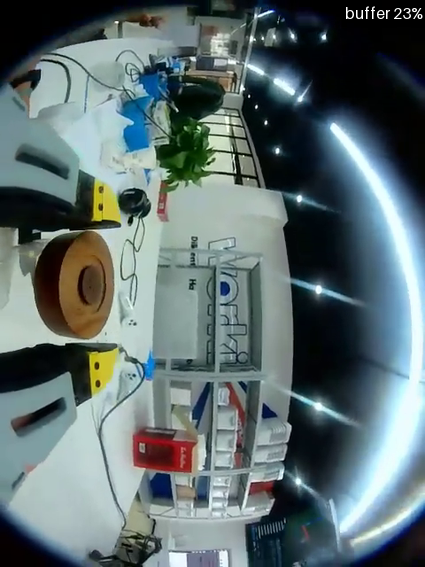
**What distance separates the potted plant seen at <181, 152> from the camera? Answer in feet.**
About 1.7 feet.

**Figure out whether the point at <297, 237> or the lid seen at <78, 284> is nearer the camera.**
The lid seen at <78, 284>.

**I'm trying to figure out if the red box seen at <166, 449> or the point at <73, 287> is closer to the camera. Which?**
The point at <73, 287>.

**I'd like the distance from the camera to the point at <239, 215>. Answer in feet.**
About 9.5 feet.

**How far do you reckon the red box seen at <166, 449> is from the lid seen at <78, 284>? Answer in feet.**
About 2.5 feet.

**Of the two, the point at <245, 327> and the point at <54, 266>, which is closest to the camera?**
The point at <54, 266>.

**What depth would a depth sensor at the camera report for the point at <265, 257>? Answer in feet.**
About 9.7 feet.

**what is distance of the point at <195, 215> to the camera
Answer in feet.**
About 9.5 feet.

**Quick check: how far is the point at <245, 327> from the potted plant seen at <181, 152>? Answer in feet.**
About 8.0 feet.

